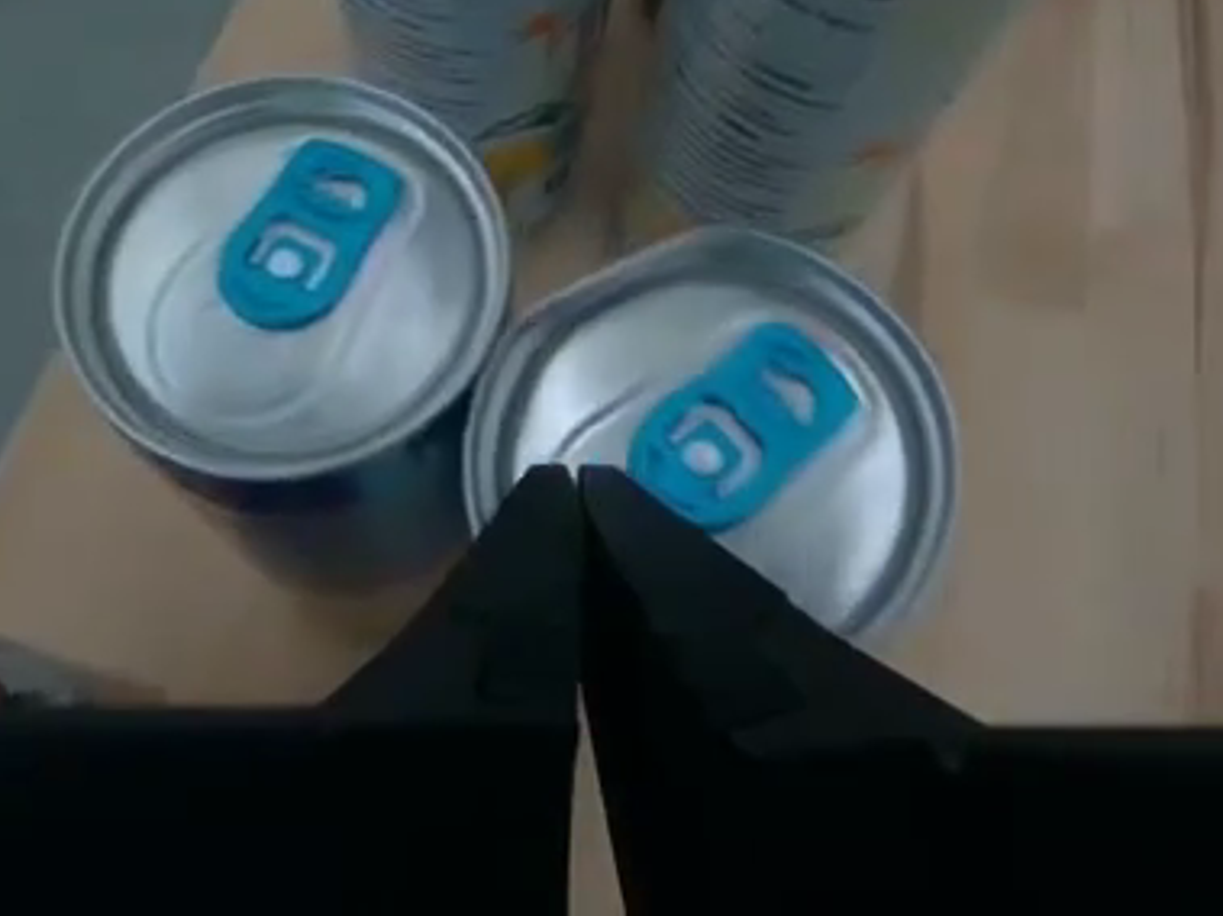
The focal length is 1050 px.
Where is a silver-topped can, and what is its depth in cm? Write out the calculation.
Position in the image: (714, 369)
Edge pixels: (501, 343), (952, 480)
Size in the image = √((952 - 501)² + (480 - 343)²) = 471 px
Real size ≈ 5.1 cm
Depth = focal length × real size / size in the image = 1050 × 5.1 / 471 = 11.4 cm
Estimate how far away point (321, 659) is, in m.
0.229
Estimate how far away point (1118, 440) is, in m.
0.409
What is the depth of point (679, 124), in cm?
19.5
